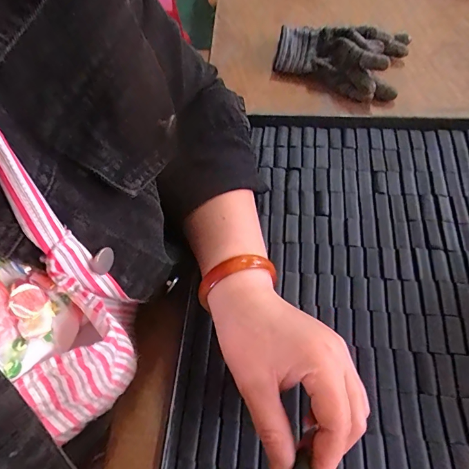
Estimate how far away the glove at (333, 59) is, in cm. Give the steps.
Edges: (280, 29), (406, 55)
Physical span ≈ 16.9 cm
Span in the image = √((406 − 280)² + (55 − 29)²) = 129 px
Focal length ≈ 370 px
Distance = focal length × physical span / span in the image = 370 × 16.9 / 129 = 48.5 cm
